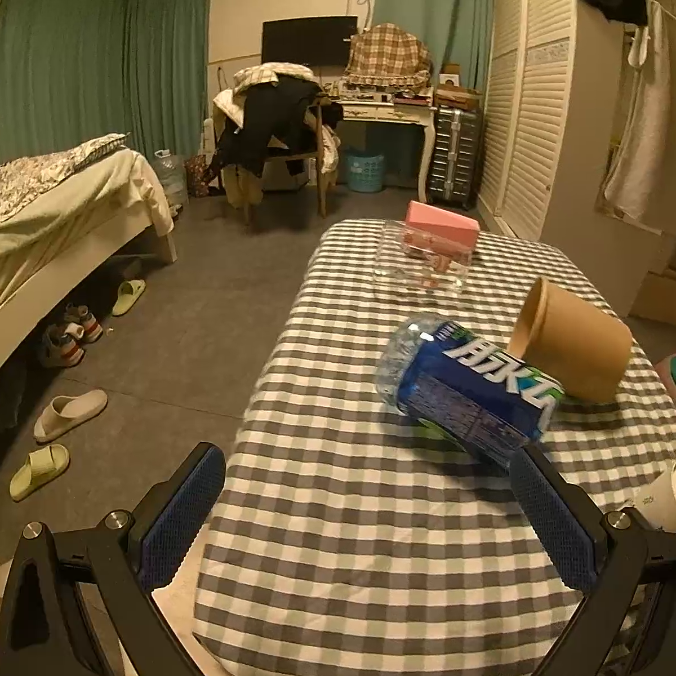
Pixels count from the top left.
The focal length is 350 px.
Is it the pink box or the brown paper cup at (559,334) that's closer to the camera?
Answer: brown paper cup
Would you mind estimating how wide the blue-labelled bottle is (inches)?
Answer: 2.4
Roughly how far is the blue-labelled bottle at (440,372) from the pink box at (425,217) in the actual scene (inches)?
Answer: 11.2
